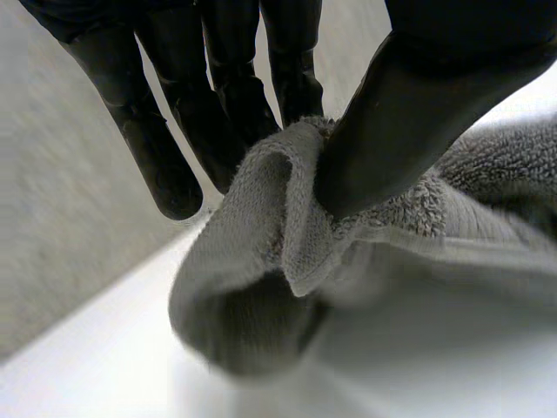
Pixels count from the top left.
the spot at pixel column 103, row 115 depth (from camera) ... 515 millimeters.
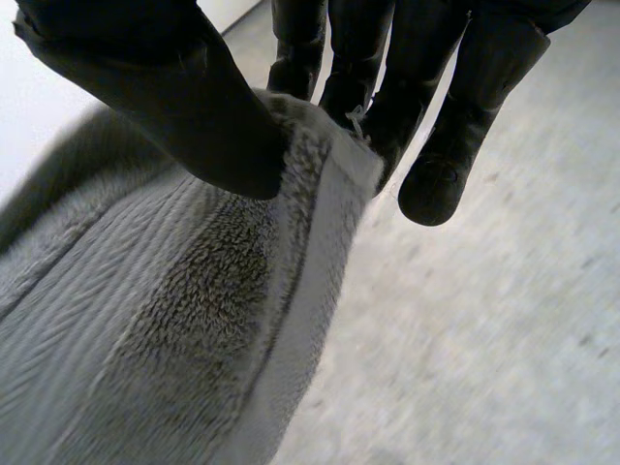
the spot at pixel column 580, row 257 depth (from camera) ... 601 millimeters.
